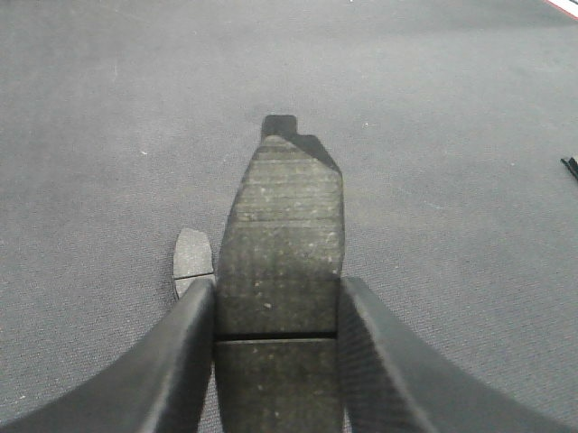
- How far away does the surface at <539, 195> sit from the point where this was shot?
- about 49.7 centimetres
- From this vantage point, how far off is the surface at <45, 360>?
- about 32.0 centimetres
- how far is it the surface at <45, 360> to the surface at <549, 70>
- about 79.5 centimetres
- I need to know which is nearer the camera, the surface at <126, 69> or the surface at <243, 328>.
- the surface at <243, 328>
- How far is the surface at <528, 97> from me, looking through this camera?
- about 65.4 centimetres
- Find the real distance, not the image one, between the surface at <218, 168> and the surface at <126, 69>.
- about 23.4 centimetres
